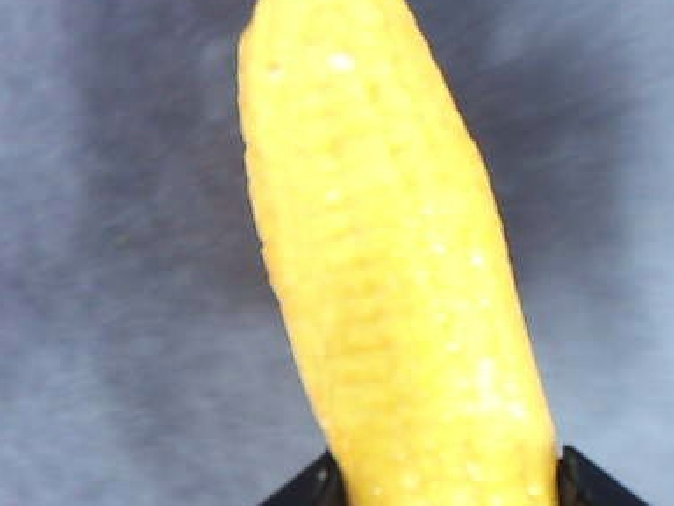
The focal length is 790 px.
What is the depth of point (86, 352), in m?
0.158
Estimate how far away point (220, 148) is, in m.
0.155
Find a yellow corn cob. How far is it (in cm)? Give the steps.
Position in the image: (387, 255)
Opposite edges: (301, 370), (521, 309)
Size in pixels = sqrt((521 - 301)**2 + (370 - 309)**2) = 228 px
Physical size ~ 3.4 cm
Depth = focal length * physical size / size in pixels = 790 * 3.4 / 228 = 11.8 cm
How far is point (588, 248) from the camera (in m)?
0.167
